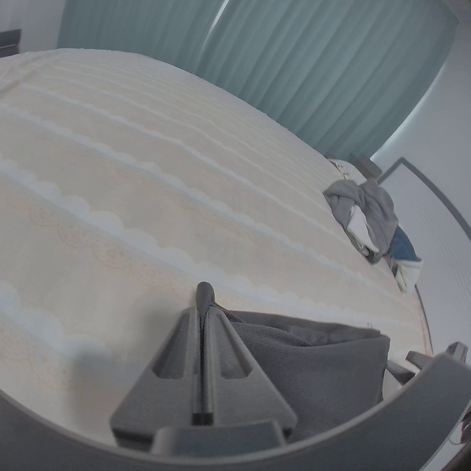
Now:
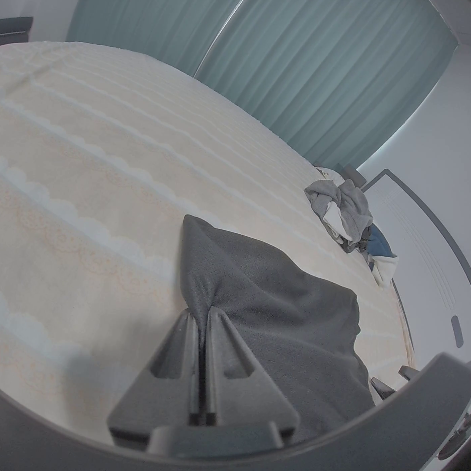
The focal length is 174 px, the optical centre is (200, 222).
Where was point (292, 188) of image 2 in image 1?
[310, 194]
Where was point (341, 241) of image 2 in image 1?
[367, 253]
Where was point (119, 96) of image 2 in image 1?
[95, 103]
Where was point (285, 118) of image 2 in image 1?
[292, 107]
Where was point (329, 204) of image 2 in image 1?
[353, 209]
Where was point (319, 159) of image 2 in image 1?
[331, 149]
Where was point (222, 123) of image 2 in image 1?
[224, 121]
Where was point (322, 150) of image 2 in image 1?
[333, 140]
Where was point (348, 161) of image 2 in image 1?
[361, 150]
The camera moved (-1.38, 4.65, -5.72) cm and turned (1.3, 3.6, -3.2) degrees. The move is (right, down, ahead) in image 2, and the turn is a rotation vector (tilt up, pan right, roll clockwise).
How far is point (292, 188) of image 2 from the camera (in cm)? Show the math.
In image 1: (310, 194)
Lens distortion: too large to triangulate
Depth ≈ 41.4 cm
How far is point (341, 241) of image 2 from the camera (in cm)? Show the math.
In image 1: (367, 253)
Lens distortion: too large to triangulate
Depth ≈ 38.1 cm
